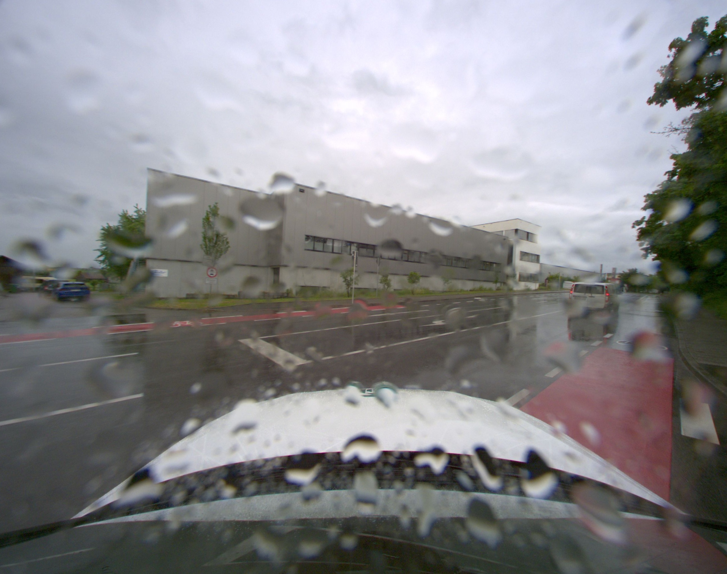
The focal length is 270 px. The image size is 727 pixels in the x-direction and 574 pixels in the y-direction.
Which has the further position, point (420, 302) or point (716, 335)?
point (420, 302)

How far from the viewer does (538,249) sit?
51730 mm

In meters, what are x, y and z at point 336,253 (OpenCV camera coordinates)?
(-3.17, -3.20, 27.36)

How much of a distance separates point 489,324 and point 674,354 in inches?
188

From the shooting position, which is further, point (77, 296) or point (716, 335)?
point (77, 296)

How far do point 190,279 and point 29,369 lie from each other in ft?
74.6

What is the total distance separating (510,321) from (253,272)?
24.3 metres

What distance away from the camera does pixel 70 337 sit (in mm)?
7523

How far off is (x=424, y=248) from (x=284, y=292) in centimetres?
1803

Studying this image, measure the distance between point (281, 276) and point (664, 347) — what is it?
23387 mm

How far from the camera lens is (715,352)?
6268 mm

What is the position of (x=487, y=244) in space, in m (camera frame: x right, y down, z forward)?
(18.10, -6.13, 41.39)

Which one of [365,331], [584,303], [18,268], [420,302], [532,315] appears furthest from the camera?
[18,268]

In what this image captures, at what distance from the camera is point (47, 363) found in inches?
197

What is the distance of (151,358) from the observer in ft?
74.8

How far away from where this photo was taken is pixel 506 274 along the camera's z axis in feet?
146

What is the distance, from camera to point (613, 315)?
14.7 meters

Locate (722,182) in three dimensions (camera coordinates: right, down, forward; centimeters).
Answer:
(1019, -292, 783)

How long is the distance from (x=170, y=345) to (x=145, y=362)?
2.03 m

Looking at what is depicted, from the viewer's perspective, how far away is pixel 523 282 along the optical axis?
4909 cm

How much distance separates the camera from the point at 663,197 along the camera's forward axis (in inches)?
498

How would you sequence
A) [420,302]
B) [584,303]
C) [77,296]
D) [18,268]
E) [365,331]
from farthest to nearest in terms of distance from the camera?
[18,268] > [77,296] > [420,302] > [584,303] > [365,331]

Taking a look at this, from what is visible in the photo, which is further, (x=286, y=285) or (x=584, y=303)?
(x=286, y=285)
